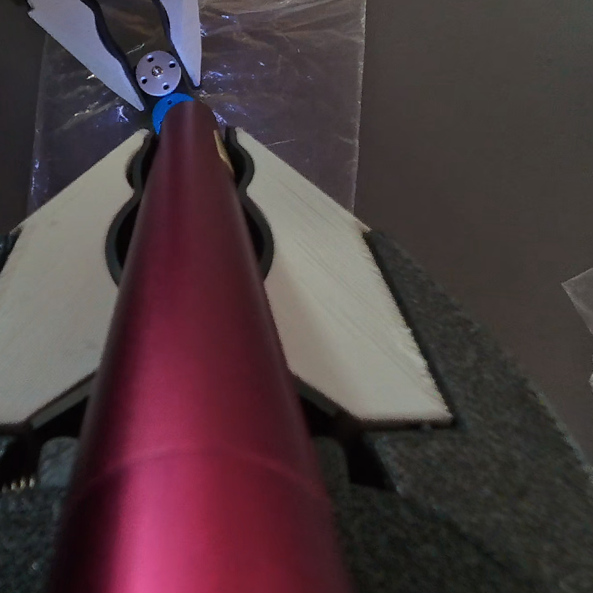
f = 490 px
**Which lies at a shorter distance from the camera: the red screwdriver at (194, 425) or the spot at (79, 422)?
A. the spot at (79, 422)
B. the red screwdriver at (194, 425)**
B

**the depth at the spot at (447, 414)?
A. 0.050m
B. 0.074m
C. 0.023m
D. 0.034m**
B

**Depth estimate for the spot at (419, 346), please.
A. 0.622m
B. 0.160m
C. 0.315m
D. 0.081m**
D

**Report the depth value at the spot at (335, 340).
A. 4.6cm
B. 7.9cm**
B

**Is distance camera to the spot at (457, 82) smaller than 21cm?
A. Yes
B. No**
B

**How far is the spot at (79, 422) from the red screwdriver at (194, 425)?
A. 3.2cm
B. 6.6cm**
A

